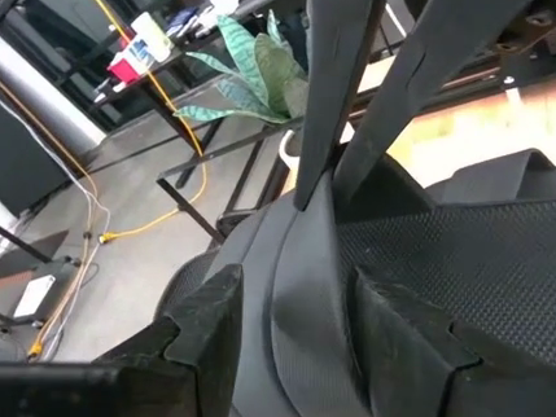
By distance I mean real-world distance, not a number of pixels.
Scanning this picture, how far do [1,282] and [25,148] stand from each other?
1456 millimetres

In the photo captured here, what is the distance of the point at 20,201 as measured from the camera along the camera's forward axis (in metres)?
4.67

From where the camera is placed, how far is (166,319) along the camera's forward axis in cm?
7.3

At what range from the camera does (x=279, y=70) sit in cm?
42.1

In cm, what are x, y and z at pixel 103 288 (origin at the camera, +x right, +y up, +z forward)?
(-123.4, -56.2, 289.3)

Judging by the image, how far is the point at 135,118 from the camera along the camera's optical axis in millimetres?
5154

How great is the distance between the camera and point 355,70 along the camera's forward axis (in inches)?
4.05

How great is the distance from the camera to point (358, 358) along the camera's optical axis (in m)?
0.10

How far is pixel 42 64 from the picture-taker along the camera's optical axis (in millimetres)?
4386

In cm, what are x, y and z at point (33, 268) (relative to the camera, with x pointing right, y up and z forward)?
(-221.8, -54.6, 367.9)

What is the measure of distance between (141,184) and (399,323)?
3897 millimetres

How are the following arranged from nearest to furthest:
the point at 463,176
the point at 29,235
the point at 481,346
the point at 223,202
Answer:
the point at 481,346
the point at 463,176
the point at 223,202
the point at 29,235

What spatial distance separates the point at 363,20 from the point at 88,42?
15.903ft

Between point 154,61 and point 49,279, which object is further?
point 49,279

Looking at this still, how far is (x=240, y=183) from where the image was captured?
9.061ft

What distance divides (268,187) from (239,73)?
18.6cm

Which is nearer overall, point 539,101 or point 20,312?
point 539,101

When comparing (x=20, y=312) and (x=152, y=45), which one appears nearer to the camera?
(x=152, y=45)

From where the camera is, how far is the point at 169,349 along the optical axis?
0.06 m

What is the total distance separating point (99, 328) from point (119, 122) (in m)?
3.34

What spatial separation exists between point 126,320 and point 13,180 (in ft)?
10.11

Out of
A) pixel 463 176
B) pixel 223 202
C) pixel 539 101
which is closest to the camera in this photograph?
pixel 463 176

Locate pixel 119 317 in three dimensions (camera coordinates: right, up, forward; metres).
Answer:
(-0.967, -0.668, 2.509)
